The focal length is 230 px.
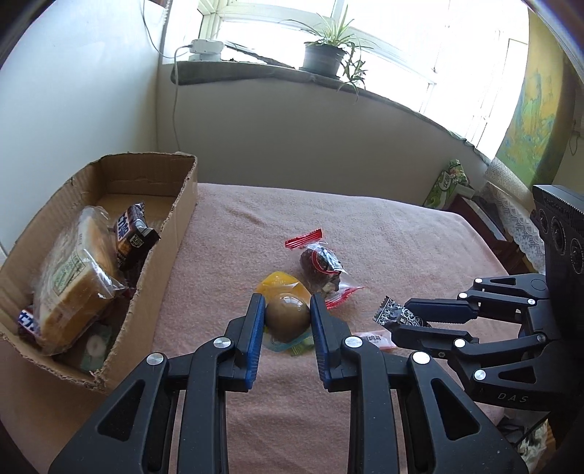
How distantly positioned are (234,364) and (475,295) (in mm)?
167

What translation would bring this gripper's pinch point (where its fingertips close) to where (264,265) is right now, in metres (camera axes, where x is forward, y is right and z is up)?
(0.094, -0.023, 0.011)

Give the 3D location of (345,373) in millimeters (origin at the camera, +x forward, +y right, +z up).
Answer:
(67, 20, -46)

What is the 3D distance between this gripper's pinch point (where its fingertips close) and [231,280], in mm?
90

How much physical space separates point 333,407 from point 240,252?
17.1 cm

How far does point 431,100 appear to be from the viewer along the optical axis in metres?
1.24

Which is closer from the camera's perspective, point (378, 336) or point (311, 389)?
point (311, 389)

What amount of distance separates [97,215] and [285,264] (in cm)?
19.5

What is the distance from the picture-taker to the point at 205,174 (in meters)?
0.70

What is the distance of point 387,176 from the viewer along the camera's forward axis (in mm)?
826

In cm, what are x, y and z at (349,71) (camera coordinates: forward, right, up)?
(44.4, 16.2, 44.6)

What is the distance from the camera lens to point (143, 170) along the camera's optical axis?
0.796 feet

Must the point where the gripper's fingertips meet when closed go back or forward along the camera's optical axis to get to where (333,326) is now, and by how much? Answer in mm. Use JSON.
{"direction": "back", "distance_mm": 38}

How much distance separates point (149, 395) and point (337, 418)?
140 mm

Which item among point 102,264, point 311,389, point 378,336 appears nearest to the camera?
point 102,264

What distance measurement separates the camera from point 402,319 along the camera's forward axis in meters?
0.14

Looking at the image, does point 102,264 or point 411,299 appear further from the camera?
point 411,299

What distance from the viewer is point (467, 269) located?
29.1 cm

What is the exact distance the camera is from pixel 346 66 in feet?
1.46

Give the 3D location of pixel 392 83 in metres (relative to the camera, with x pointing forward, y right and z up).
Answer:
(1.169, 0.743, 1.131)

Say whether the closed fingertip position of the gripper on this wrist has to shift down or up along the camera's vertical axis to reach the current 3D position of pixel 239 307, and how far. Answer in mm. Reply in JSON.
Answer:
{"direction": "down", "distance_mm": 21}

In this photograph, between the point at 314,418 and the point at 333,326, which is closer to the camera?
the point at 333,326

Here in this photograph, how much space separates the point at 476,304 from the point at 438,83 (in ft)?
6.33

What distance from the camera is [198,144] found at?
2.055 ft

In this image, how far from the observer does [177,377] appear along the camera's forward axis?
0.06 m

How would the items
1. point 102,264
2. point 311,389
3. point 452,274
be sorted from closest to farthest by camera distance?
point 102,264 < point 311,389 < point 452,274

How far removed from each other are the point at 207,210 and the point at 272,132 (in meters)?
0.49
